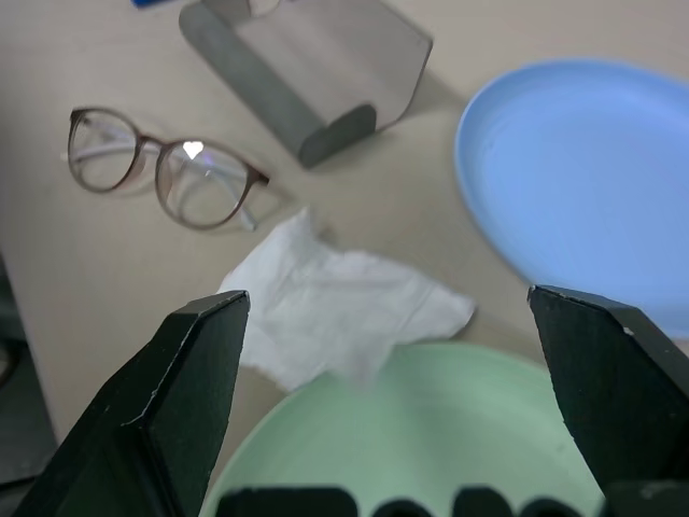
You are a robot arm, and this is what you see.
Which has the lower depth value, pixel column 211, row 93 or pixel column 360, row 266? Answer in a sentence.
Answer: Pixel column 360, row 266 is in front.
How much extra depth does pixel column 507, row 102 have over pixel column 343, row 355? Measure in inches. A rough figure will do. Tell me briefly.
Answer: 3in.
Tell me the distance between the camera and pixel column 576, row 316. Measure in inches. A rough figure will do. Answer in a sentence.
Answer: It's 3in away.
Pixel column 507, row 102 is how far from pixel column 343, row 355? Measure in inches. A rough figure will do. Tell me briefly.
Answer: Somewhere around 7in.
Distance of pixel column 550, row 91 from the lens? Measure in inches. A rough figure will do. Answer in a sentence.
Answer: The depth is 10in.
Please determine how far apart pixel column 576, row 316 and pixel column 360, row 266 are. Measure in inches. A rough figure will do. Tell me briefly.
Answer: Estimated: 5in.
Pixel column 211, row 93 and pixel column 352, row 82: distance? Measure in inches. A rough figure will do. Tell me briefly.
Answer: Estimated: 3in.
